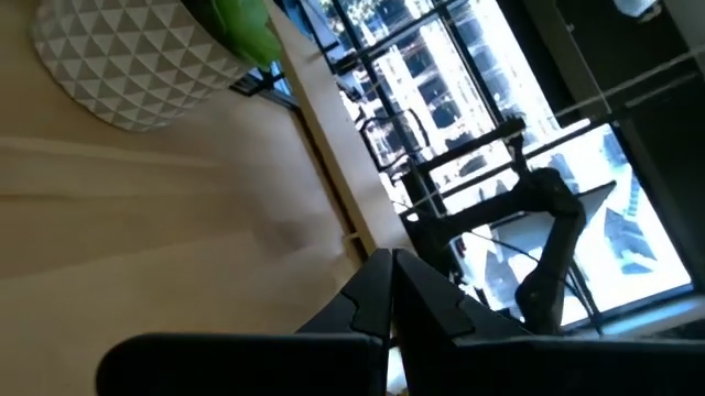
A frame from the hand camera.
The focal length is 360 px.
Please give the horizontal and the vertical move that line up the jaws with the white triangle-patterned pot at 130,55. In inches, please. Answer in a sentence. Answer: Adjust 7.1 inches to the left and 2.7 inches up.
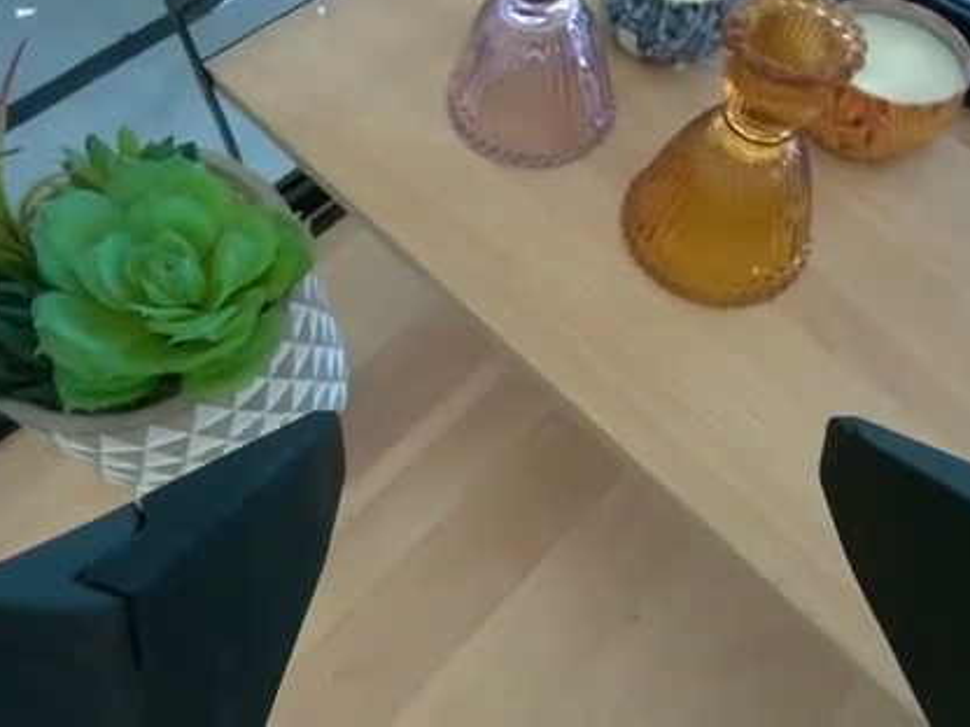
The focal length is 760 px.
Please give the horizontal and the vertical move that line up the jaws with the candle stick holder at 719,194. In inches, please. Answer in a sentence. Answer: Adjust 2.3 inches to the right and 0.3 inches up.
